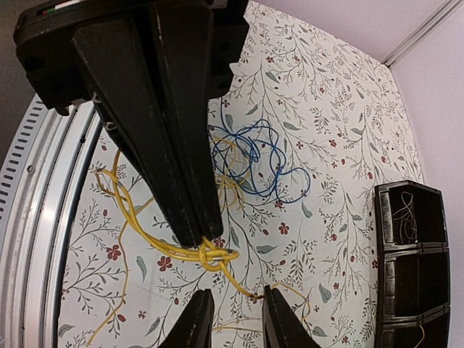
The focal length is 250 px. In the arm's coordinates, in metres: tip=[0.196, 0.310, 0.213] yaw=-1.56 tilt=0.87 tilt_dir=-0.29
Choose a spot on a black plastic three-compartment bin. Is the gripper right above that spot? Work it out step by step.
Black plastic three-compartment bin: pixel (413, 251)
Going straight down, the gripper lands at: (180, 278)
Gap right in the picture ≈ 0.352 m
Gap up in the picture ≈ 0.004 m
Picture right, in the arm's axes = (cos(yaw), sin(yaw)) = (cos(-1.56), sin(-1.56)) = (0.011, -1.000)
Picture up, in the arm's axes = (-sin(yaw), cos(yaw)) = (1.000, 0.011)
Move = gap right * picture right + gap up * picture up = 0.352 * (0.011, -1.000) + 0.004 * (1.000, 0.011) = (0.008, -0.352) m
New position = tip + move = (0.196, 0.310) + (0.008, -0.352) = (0.204, -0.042) m
Distance to move = sqrt(0.008^2 + (-0.352)^2) = 0.352 m
Lined up (within 0.02 m)? 0.352 >= 0.02, so no
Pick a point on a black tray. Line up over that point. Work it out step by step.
Black tray: pixel (402, 201)
Going straight down, the gripper lands at: (180, 278)
Gap right in the picture ≈ 0.373 m
Gap up in the picture ≈ 0.098 m
Picture right, in the arm's axes = (cos(yaw), sin(yaw)) = (cos(-1.56), sin(-1.56)) = (0.011, -1.000)
Picture up, in the arm's axes = (-sin(yaw), cos(yaw)) = (1.000, 0.011)
Move = gap right * picture right + gap up * picture up = 0.373 * (0.011, -1.000) + 0.098 * (1.000, 0.011) = (0.102, -0.372) m
New position = tip + move = (0.196, 0.310) + (0.102, -0.372) = (0.298, -0.062) m
Distance to move = sqrt(0.102^2 + (-0.372)^2) = 0.386 m
Lined up before the move (within 0.02 m)? 0.386 >= 0.02, so no
